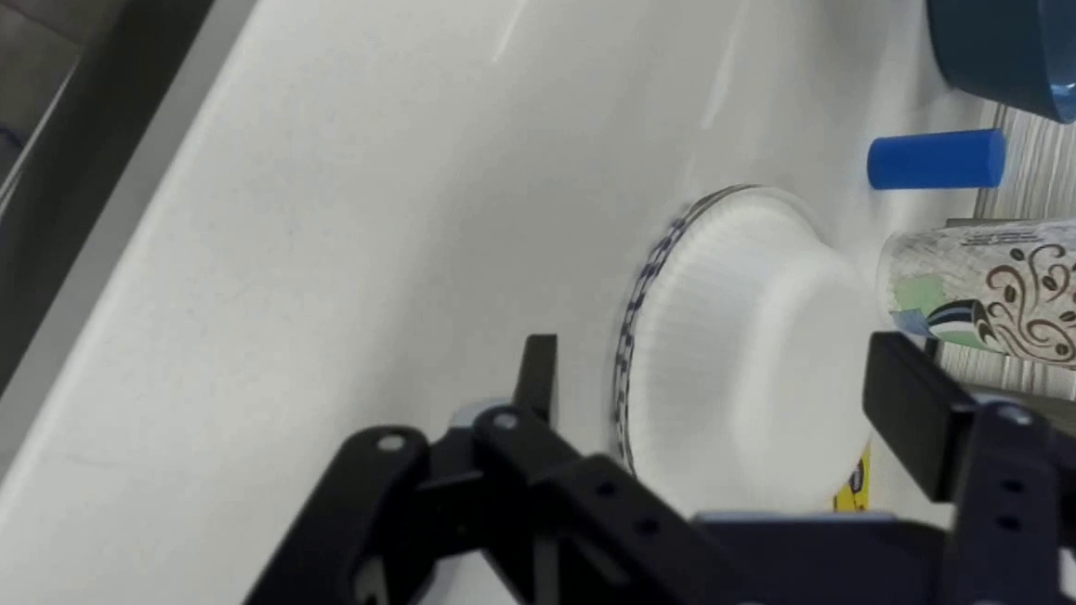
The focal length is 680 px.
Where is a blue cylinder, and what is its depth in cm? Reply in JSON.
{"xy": [935, 159], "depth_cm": 35.2}
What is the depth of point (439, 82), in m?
0.183
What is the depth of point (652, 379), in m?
0.242
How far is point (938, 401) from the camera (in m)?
0.131
